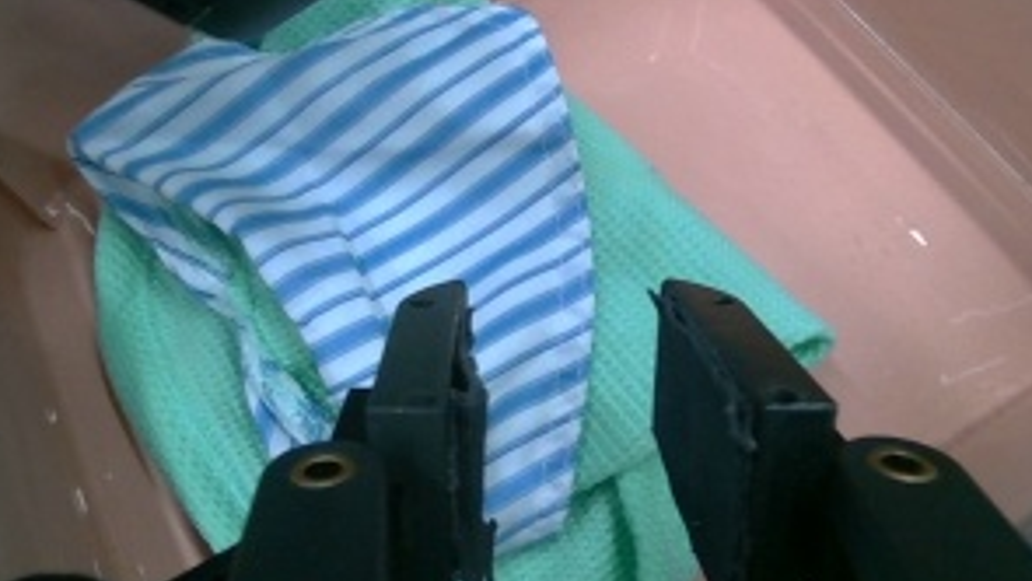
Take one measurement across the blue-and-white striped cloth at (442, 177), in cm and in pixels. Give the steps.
Actual size ≈ 8.2 cm
Endpoints: (307, 341), (548, 50)
Size in pixels = sqrt((548 - 307)^2 + (341 - 50)^2) = 378 px
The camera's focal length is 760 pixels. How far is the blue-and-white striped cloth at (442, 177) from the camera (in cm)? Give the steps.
Distance = focal length * actual size / size in pixels = 760 * 8.2 / 378 = 16.5 cm
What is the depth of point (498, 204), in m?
0.17
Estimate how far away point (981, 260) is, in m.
0.20
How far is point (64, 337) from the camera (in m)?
0.19
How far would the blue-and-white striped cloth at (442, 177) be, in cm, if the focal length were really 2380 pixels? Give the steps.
Distance = focal length * actual size / size in pixels = 2380 * 8.2 / 378 = 51.6 cm
